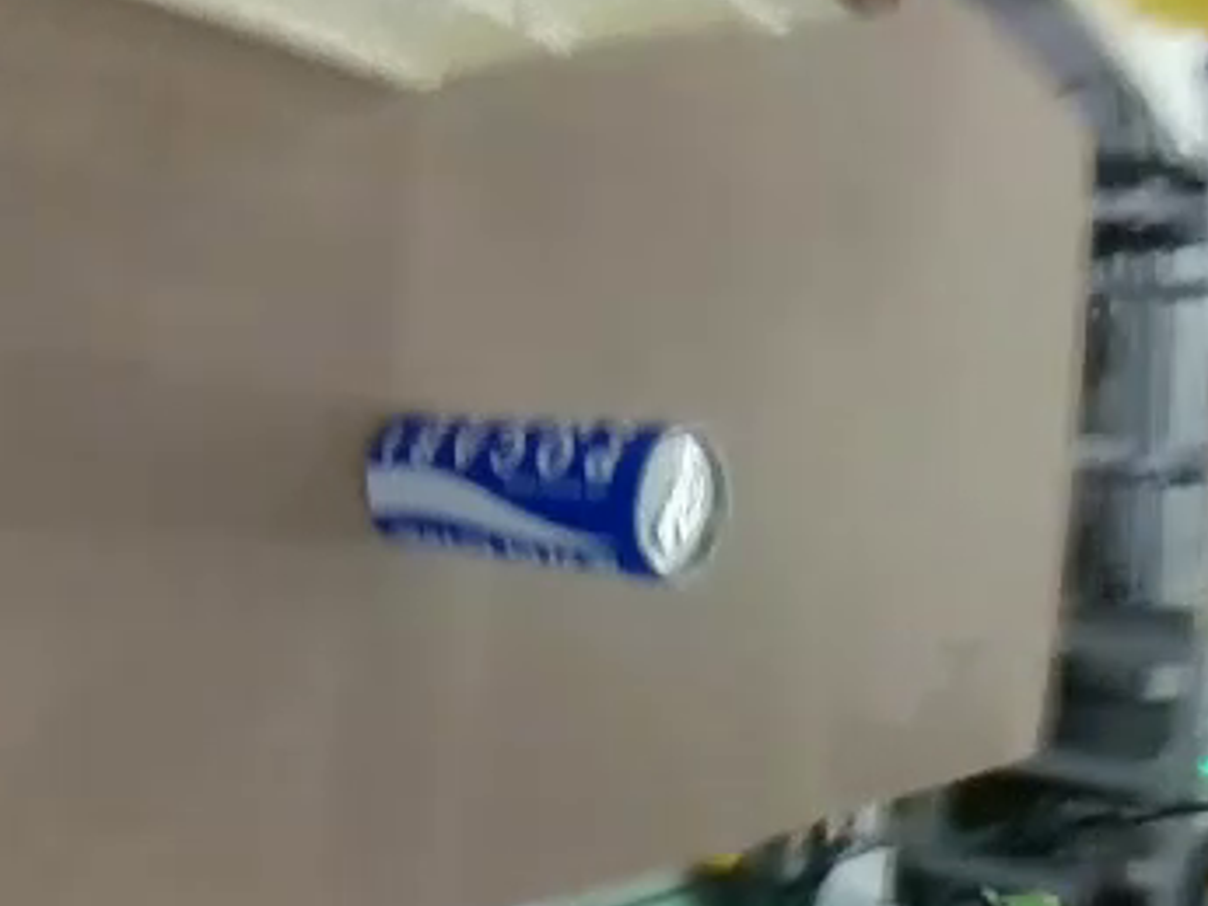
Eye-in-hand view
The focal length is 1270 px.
the stowed can seen at (519, 487) span across: 46 mm
distance camera to the stowed can seen at (519, 487): 417 mm
